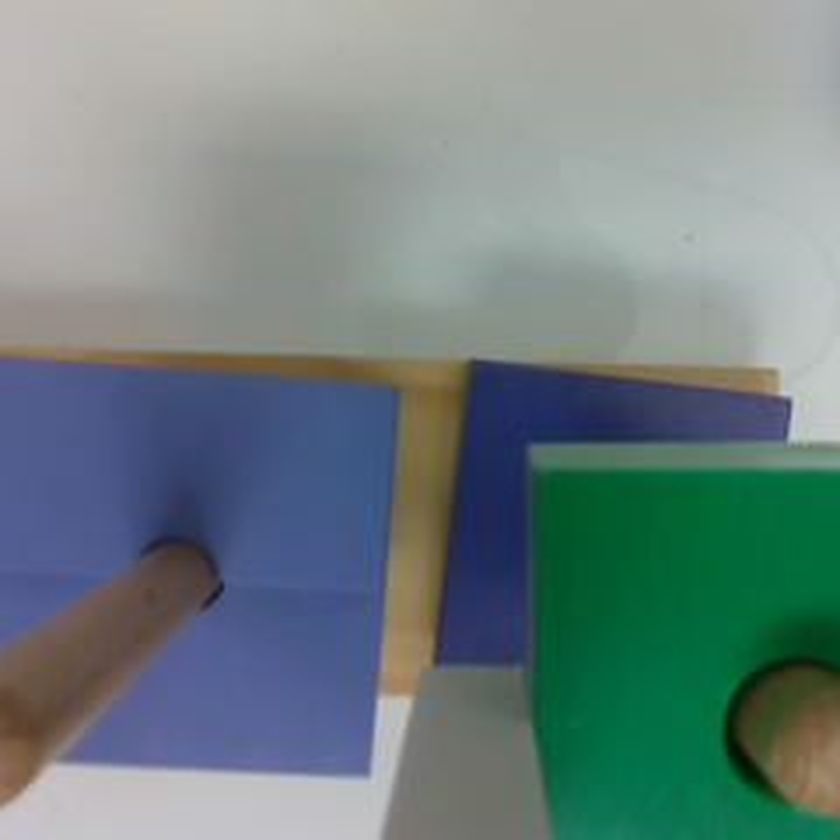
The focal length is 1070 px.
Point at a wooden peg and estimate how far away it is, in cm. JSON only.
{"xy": [19, 708], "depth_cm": 10.8}
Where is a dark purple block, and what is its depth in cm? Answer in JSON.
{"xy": [516, 407], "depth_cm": 25.9}
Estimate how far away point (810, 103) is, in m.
0.298
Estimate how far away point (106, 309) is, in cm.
28.4
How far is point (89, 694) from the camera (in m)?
0.122
